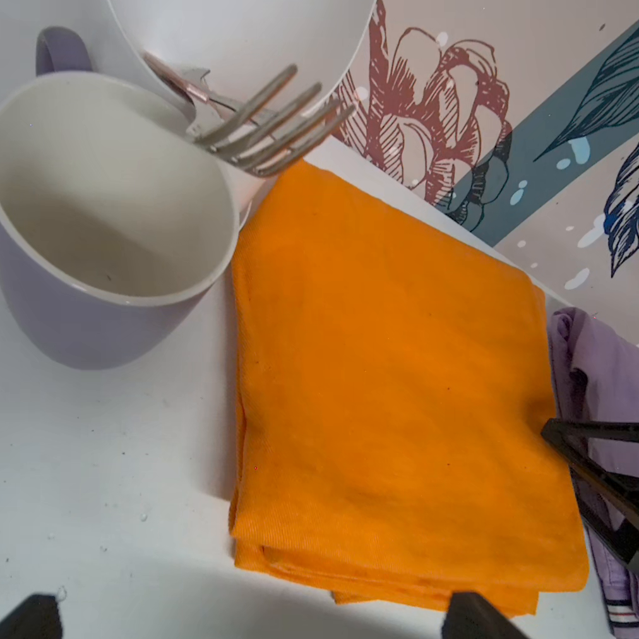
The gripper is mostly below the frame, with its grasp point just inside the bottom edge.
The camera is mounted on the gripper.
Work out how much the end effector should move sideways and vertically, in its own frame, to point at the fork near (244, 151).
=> 0.4 cm left and 8.5 cm up.
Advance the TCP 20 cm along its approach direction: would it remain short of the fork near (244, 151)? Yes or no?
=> No.
